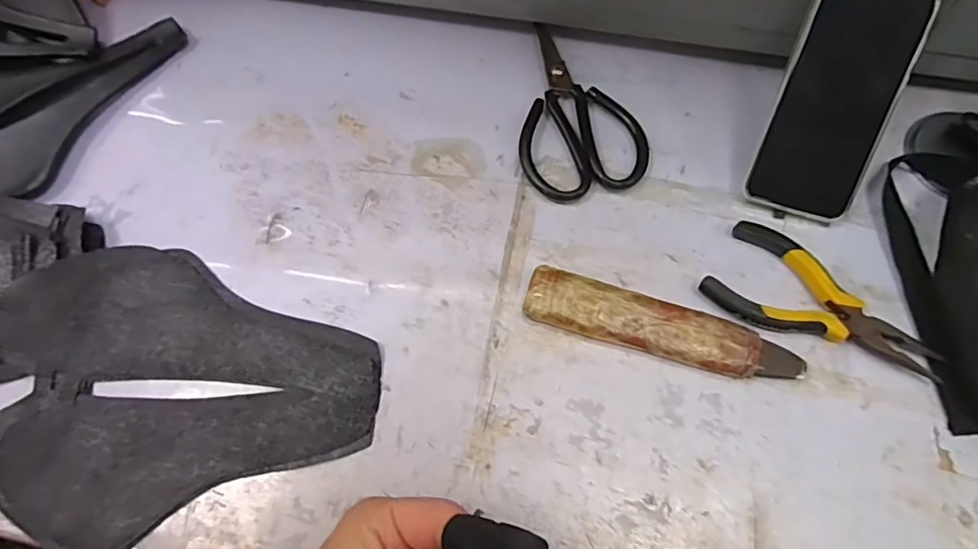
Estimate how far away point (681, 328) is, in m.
0.38
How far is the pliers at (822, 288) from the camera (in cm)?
38.4
